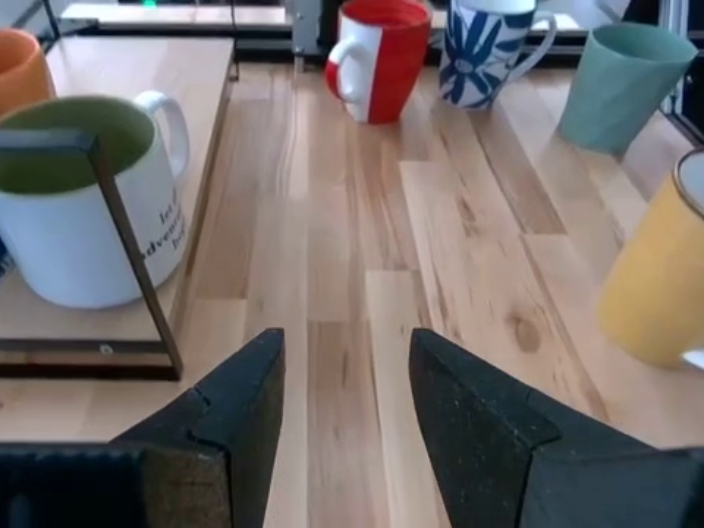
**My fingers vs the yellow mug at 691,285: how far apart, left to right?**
Maybe 20.2 cm to the right.

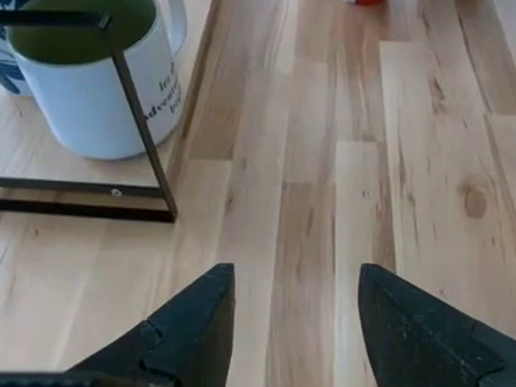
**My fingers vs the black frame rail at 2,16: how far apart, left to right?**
Maybe 13.2 cm to the left.

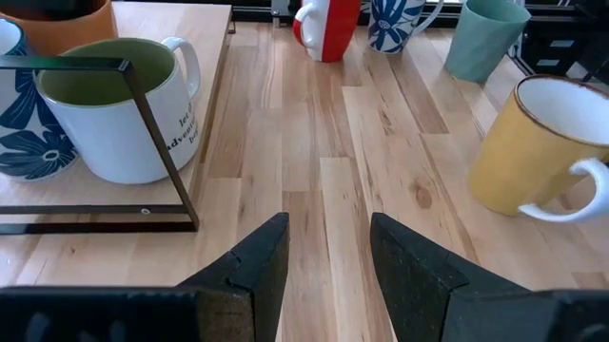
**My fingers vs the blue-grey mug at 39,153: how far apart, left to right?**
Maybe 22.1 cm to the left.

